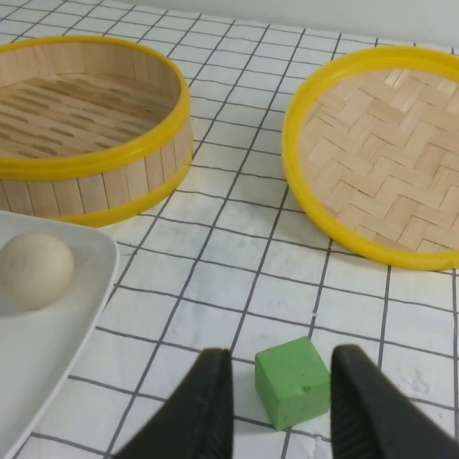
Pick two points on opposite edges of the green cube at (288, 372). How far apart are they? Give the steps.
Physical span ≈ 4.7 cm
Opposite edges: (278, 345), (307, 420)
Span in pixels = √((307 − 278)² + (420 − 345)²) = 80 px
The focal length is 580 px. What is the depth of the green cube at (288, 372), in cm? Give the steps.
Distance from the camera = focal length × physical span / span in pixels = 580 × 4.7 / 80 = 34.1 cm
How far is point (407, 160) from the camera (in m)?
0.49
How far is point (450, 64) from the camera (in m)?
0.51
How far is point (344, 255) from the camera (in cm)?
44.9
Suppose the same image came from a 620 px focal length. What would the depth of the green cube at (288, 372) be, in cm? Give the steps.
Distance from the camera = focal length × physical span / span in pixels = 620 × 4.7 / 80 = 36.4 cm
